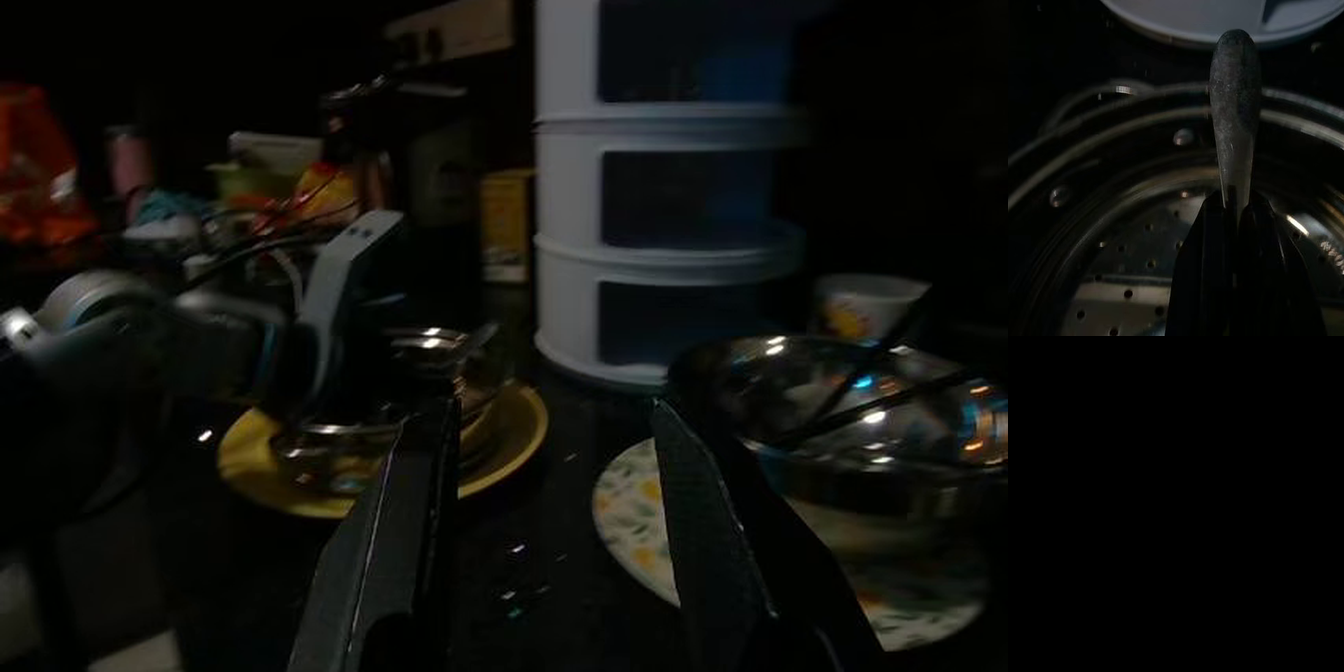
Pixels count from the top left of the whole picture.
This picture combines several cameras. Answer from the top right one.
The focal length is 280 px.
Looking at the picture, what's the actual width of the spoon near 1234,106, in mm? approx. 17 millimeters
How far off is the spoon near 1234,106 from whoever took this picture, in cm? approx. 10.3 centimeters
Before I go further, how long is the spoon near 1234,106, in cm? approx. 6.9 centimeters
